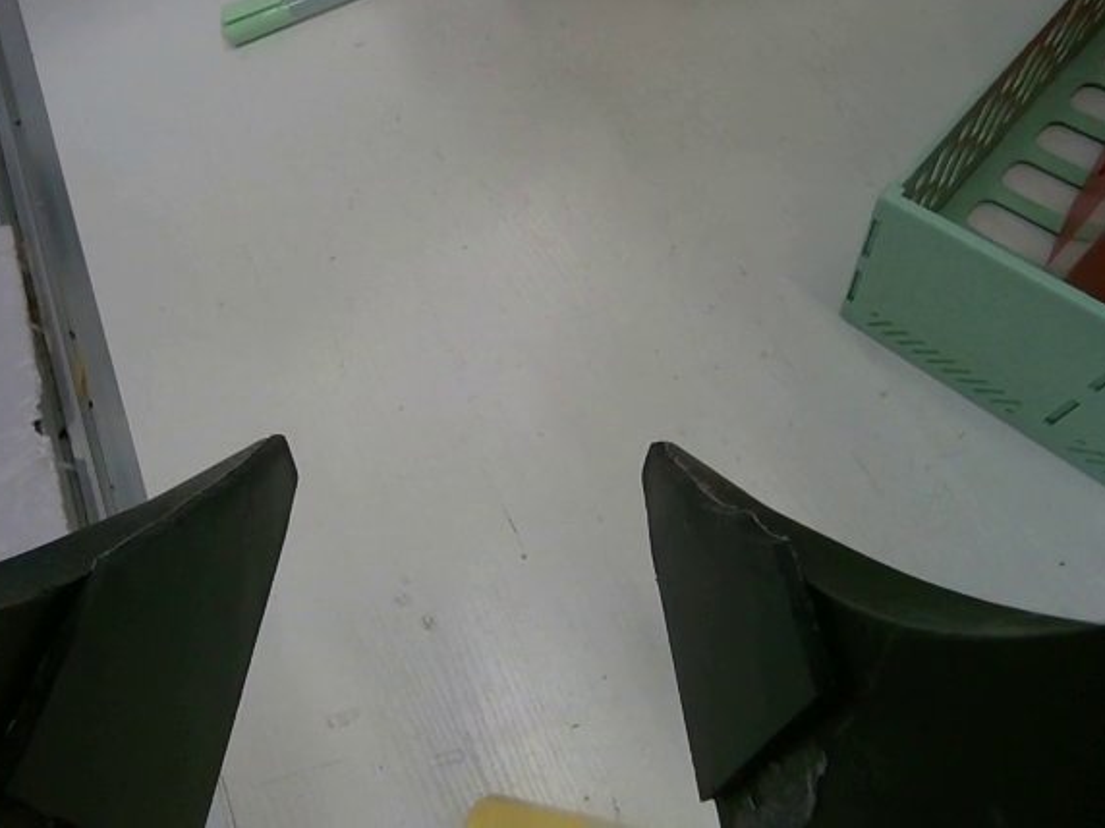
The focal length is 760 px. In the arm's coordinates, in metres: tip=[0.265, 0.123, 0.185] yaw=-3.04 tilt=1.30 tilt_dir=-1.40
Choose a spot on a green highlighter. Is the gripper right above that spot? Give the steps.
Green highlighter: at (273, 8)
Spot straight below the gripper: (580, 583)
Offset right in the image ≈ -0.174 m
Offset up in the image ≈ 0.341 m
Image right, in the arm's axes = (cos(yaw), sin(yaw)) = (cos(-3.04), sin(-3.04)) = (-0.995, -0.101)
Image up, in the arm's axes = (-sin(yaw), cos(yaw)) = (0.101, -0.995)
Move = offset right × image right + offset up × image up = -0.174 × (-0.995, -0.101) + 0.341 × (0.101, -0.995) = (0.208, -0.322) m
Target = tip + move = (0.265, 0.123) + (0.208, -0.322) = (0.473, -0.199) m
Distance to move = √(0.208² + (-0.322)²) = 0.383 m
Lined up (within 0.02 m)? 0.383 ≥ 0.02, so no
